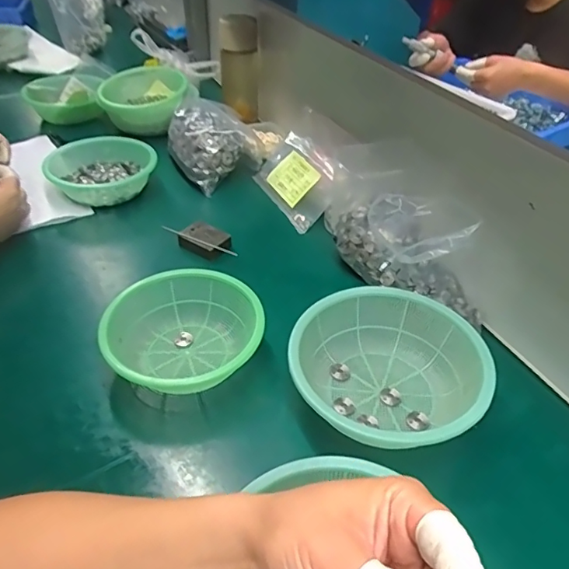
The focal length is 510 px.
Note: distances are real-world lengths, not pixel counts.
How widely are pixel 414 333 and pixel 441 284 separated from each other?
9.7cm

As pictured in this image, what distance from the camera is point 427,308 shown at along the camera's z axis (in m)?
0.547

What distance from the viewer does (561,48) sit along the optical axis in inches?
45.24

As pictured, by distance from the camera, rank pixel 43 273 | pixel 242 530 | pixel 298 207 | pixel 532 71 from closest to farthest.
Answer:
pixel 242 530, pixel 43 273, pixel 298 207, pixel 532 71

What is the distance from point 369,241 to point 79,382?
14.60 inches

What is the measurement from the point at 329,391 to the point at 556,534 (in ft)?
0.751

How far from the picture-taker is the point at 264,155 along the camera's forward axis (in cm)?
89.1

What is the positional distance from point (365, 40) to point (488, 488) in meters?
0.934

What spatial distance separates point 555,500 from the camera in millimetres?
445

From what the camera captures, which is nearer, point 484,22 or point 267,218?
point 267,218

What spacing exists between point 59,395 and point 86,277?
0.194 meters

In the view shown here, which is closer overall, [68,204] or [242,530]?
[242,530]

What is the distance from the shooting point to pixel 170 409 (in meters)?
0.519

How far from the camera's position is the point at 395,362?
21.96 inches

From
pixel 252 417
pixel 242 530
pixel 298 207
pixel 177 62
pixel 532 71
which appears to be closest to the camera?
pixel 242 530

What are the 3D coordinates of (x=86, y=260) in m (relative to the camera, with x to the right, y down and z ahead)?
(-0.272, -0.034, 0.697)

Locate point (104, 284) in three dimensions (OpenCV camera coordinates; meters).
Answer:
(-0.236, 0.001, 0.667)

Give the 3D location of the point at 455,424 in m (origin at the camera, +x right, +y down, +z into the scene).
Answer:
(0.144, 0.118, 0.428)

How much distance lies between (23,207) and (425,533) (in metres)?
0.677

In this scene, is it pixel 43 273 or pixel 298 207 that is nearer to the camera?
pixel 43 273

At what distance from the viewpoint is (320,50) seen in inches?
32.94

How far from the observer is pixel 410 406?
1.676 feet

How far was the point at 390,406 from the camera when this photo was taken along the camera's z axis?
51.1 cm
